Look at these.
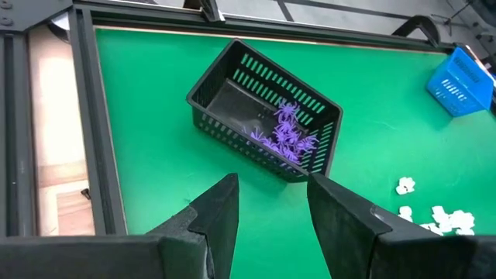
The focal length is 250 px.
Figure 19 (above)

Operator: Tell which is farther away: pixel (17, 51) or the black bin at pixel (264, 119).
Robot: black bin at pixel (264, 119)
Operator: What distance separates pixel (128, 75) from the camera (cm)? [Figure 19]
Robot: 25.7
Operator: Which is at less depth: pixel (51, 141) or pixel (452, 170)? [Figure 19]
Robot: pixel (51, 141)
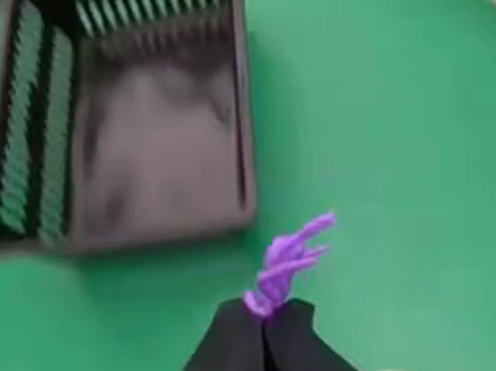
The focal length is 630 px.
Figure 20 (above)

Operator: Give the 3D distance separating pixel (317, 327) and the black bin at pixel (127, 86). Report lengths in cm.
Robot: 15.8
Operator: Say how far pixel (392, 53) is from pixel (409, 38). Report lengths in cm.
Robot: 1.2
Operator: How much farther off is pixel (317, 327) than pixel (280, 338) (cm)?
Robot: 17.0
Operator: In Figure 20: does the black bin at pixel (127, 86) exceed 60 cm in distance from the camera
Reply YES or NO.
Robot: NO
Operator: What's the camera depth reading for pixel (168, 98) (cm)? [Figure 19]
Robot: 26.6
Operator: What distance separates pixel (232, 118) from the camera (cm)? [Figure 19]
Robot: 29.0
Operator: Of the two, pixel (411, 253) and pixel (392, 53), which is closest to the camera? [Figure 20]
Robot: pixel (411, 253)
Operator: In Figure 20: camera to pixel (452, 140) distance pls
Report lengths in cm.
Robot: 28.6
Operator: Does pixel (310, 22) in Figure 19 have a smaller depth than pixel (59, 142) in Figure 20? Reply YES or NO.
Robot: NO
